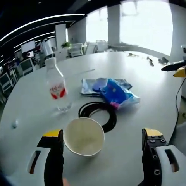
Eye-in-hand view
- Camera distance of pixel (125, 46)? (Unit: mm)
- 2135 mm
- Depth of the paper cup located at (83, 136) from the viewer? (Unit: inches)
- 6.3 in
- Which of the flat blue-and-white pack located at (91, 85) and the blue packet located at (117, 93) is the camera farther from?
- The flat blue-and-white pack
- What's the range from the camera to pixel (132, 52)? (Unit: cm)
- 134.2 cm
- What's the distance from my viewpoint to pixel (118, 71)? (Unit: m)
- 0.520 m
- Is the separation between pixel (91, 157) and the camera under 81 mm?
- No
